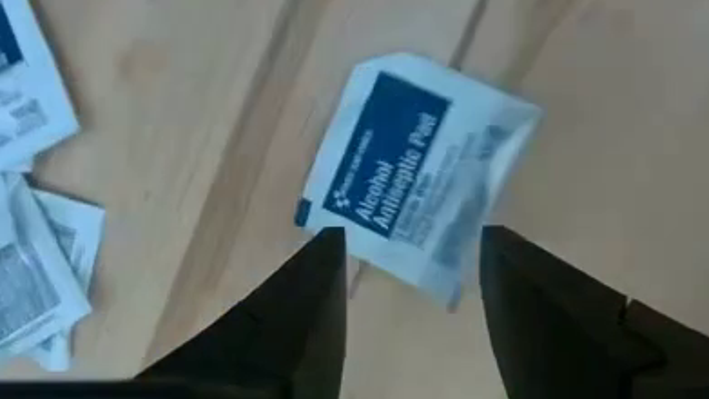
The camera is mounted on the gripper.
depth of the surface at (387,278) ... 6 inches
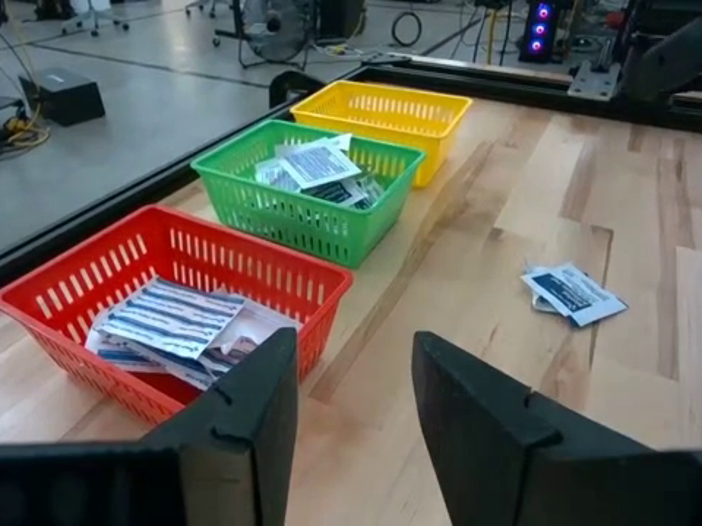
depth of the surface at (446,35) ... 175 inches
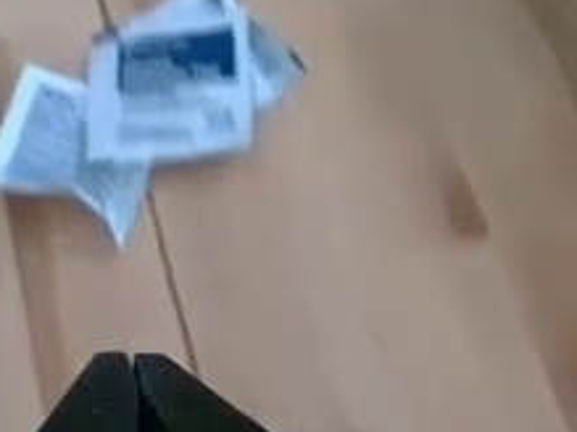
depth of the surface at (335,314) ... 10 inches
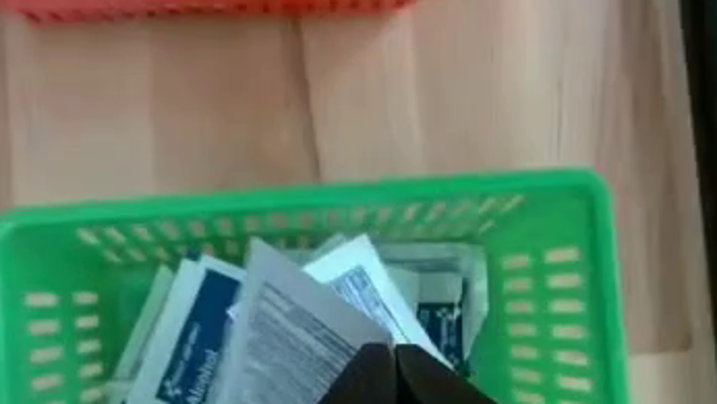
depth of the surface at (643,61) ... 9 inches
